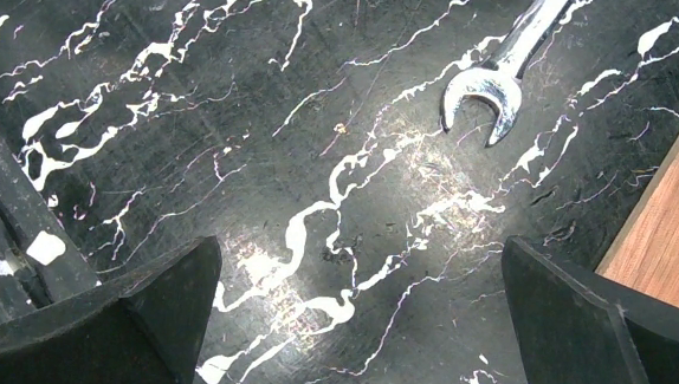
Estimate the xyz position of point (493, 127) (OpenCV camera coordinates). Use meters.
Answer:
(0.088, -0.037, 0.288)

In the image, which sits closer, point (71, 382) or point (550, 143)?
point (71, 382)

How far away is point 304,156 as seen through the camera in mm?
296

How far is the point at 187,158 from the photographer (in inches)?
11.86

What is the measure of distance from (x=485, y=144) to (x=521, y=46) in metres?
0.061

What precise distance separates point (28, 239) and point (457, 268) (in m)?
0.253

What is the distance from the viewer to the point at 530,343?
124 mm

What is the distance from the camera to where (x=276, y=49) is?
301mm

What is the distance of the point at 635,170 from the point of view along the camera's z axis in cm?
28.0

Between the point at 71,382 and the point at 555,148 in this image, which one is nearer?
the point at 71,382

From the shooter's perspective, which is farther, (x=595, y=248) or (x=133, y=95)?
(x=133, y=95)

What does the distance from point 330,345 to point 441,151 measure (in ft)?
0.411

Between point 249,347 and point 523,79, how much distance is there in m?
0.218

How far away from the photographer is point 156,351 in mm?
107

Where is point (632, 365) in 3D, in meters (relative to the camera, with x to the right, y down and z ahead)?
(0.045, 0.027, 0.077)

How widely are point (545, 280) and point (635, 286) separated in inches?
7.56

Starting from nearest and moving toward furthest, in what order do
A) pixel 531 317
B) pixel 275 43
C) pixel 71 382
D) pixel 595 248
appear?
pixel 71 382
pixel 531 317
pixel 595 248
pixel 275 43

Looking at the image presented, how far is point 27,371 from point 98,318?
0.021 m

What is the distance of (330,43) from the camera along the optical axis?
299 mm

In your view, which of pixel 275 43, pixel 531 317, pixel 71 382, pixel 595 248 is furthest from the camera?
pixel 275 43

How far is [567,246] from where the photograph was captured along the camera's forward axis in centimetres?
28.1

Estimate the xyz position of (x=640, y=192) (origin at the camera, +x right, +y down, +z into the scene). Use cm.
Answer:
(17.0, 0.0, 27.9)

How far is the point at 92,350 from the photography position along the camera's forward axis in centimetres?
8.3
